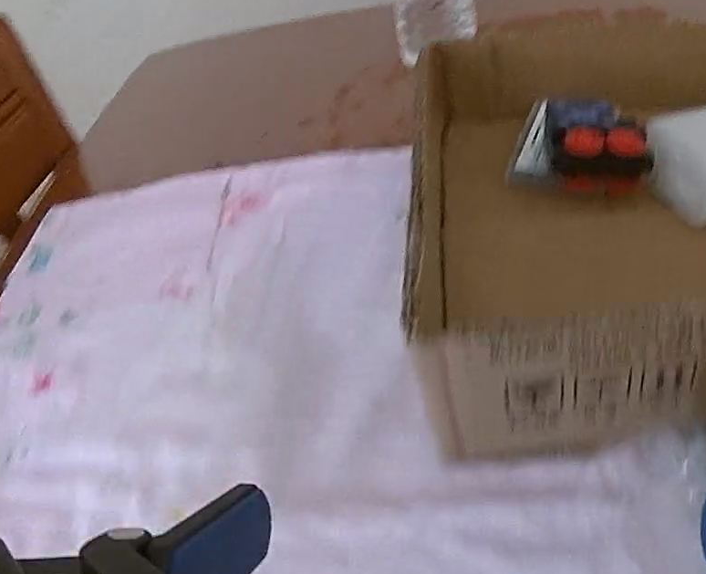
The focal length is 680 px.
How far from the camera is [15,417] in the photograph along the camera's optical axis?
0.337 meters

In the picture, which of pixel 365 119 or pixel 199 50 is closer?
pixel 365 119

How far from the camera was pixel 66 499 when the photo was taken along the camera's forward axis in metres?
0.289

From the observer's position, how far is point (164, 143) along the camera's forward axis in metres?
0.530

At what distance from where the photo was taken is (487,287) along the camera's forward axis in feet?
1.012

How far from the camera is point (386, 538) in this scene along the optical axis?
0.803 ft

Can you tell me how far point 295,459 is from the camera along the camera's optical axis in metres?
0.279

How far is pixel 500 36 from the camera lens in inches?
15.05

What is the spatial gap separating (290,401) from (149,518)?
0.271 feet

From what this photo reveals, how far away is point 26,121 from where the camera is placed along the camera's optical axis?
560 millimetres

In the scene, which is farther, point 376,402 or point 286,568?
point 376,402

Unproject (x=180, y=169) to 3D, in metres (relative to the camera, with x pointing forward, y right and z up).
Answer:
(0.491, -0.130, 0.087)

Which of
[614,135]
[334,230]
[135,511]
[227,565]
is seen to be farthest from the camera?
[334,230]

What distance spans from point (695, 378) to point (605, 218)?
0.129m

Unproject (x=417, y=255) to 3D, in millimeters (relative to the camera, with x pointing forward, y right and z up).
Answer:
(239, 23, 11)

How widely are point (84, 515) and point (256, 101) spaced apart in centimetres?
36.9

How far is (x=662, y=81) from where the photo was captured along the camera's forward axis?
386 millimetres

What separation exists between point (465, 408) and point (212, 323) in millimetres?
166

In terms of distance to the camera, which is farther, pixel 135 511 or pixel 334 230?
pixel 334 230

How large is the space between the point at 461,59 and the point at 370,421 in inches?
8.95

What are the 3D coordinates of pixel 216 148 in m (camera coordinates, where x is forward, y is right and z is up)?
(0.501, -0.105, 0.104)

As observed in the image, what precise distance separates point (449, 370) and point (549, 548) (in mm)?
79

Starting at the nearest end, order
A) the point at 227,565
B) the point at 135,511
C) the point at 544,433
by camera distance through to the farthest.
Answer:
the point at 227,565
the point at 544,433
the point at 135,511
